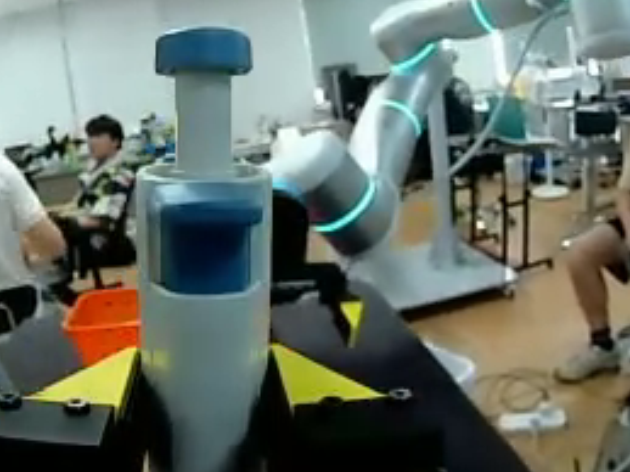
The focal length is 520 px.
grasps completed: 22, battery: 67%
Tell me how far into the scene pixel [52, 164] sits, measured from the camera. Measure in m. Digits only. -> 4.0
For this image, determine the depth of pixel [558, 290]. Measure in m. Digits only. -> 2.5
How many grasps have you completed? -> I have completed 22 grasps.
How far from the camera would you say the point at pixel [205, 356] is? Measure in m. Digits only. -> 0.1
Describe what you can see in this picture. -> A gripper with yellow triangular pieces holds a clear cylinder with blue parts and a blue cap, with a robot arm with glowing teal rings, an orange basket and several people in the workspace behind it.
